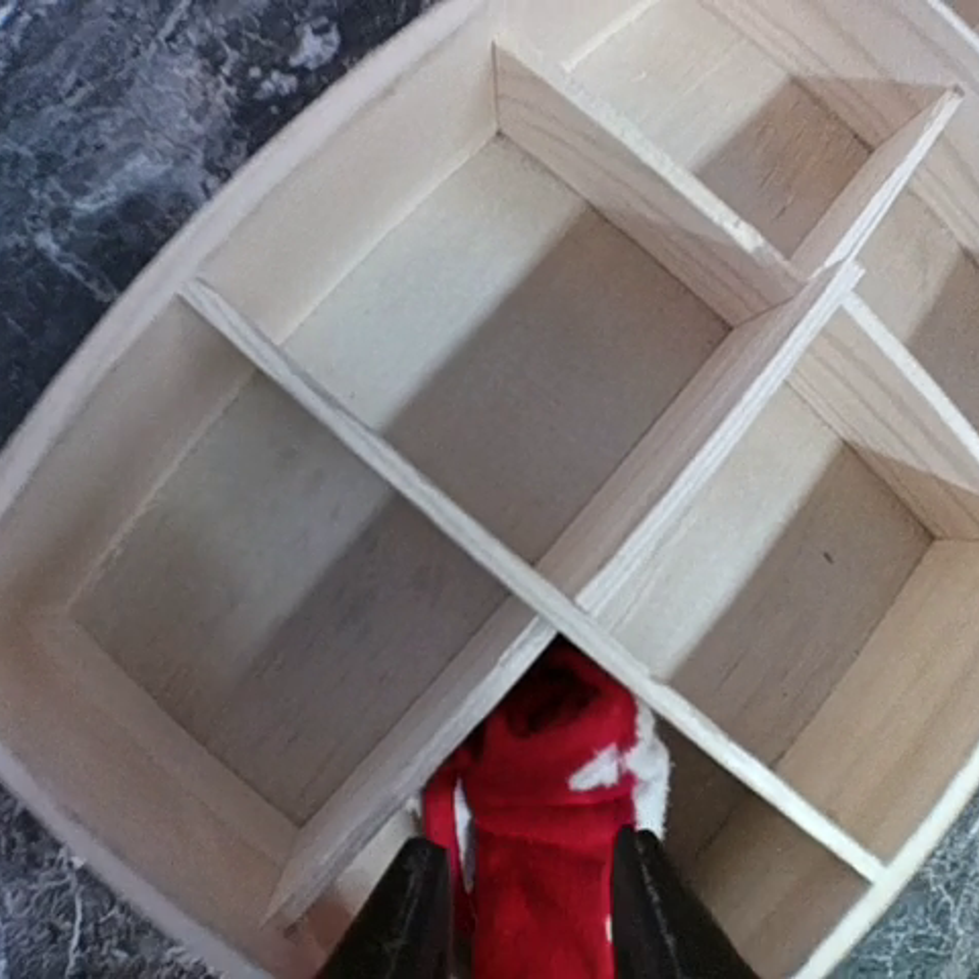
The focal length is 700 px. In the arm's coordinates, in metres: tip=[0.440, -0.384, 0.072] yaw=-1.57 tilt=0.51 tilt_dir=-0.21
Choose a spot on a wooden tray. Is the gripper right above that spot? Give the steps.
Wooden tray: pixel (851, 417)
Spot straight below the gripper: (514, 807)
Gap right in the image ≈ 0.077 m
Gap up in the image ≈ 0.072 m
Image right, in the arm's axes = (cos(yaw), sin(yaw)) = (cos(-1.57), sin(-1.57)) = (0.001, -1.000)
Image up, in the arm's axes = (-sin(yaw), cos(yaw)) = (1.000, 0.001)
Move = gap right × image right + gap up × image up = 0.077 × (0.001, -1.000) + 0.072 × (1.000, 0.001) = (0.072, -0.077) m
New position = tip + move = (0.440, -0.384) + (0.072, -0.077) = (0.512, -0.461) m
Length of the move = √(0.072² + (-0.077)²) = 0.105 m
Lined up (within 0.02 m)? 0.105 ≥ 0.02, so no
